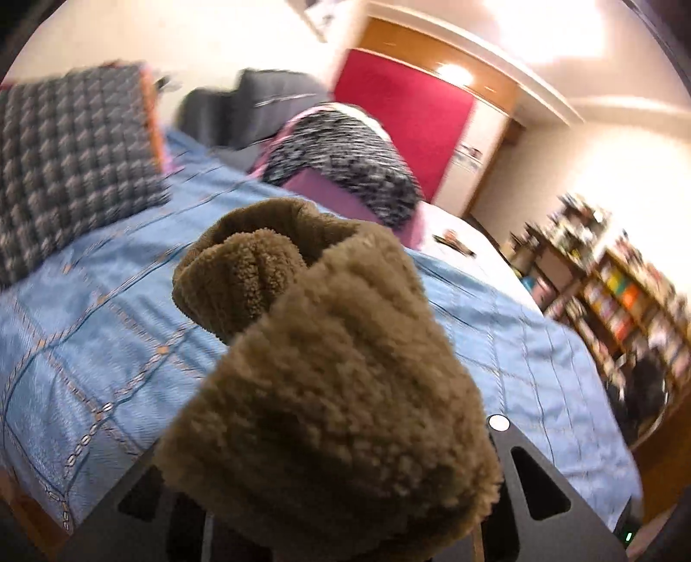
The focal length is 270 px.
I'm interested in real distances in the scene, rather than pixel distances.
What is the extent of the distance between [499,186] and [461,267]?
14.846 feet

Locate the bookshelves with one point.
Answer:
(622, 298)

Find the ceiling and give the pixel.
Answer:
[557, 26]

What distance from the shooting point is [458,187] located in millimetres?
3479

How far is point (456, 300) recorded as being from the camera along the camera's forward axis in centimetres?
63.7

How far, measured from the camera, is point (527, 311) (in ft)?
2.372

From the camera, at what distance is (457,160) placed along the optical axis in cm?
328.2

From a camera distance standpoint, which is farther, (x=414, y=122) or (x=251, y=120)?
(x=414, y=122)

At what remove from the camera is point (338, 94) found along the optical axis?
2.838 metres

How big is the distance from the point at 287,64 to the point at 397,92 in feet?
6.026

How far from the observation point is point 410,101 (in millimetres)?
2712

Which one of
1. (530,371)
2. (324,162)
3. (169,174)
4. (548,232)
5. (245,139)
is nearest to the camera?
(530,371)

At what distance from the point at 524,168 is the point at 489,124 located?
61.08 inches

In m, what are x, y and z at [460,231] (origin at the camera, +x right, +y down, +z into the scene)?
(1.041, -0.465, 2.132)

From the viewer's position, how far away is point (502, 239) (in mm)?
3947

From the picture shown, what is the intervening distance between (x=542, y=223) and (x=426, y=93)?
242.0 centimetres

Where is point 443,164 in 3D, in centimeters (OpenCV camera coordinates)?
(134.6, -158.8, 306.5)

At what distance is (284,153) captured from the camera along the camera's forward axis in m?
1.151

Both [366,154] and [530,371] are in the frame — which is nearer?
[530,371]
